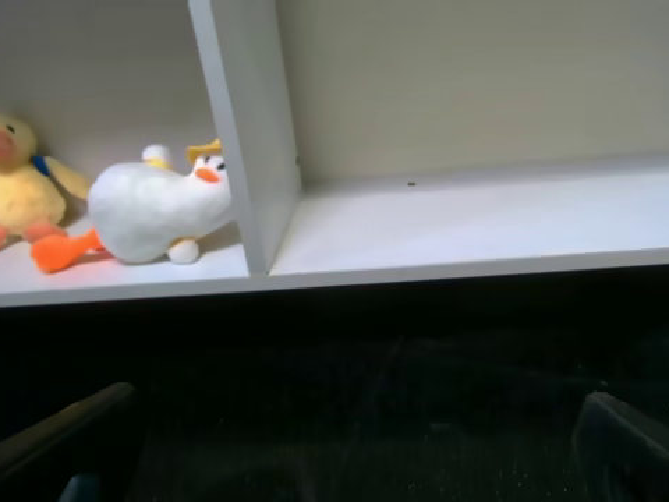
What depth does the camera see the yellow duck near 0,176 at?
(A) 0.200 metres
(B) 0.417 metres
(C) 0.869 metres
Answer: B
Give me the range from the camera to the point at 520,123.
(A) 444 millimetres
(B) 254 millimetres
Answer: A
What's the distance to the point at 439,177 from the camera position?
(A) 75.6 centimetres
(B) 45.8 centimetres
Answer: B
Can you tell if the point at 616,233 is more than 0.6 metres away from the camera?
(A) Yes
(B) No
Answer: B
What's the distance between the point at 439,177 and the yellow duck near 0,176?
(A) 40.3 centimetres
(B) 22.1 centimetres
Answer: A
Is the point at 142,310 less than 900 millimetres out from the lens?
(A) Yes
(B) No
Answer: A
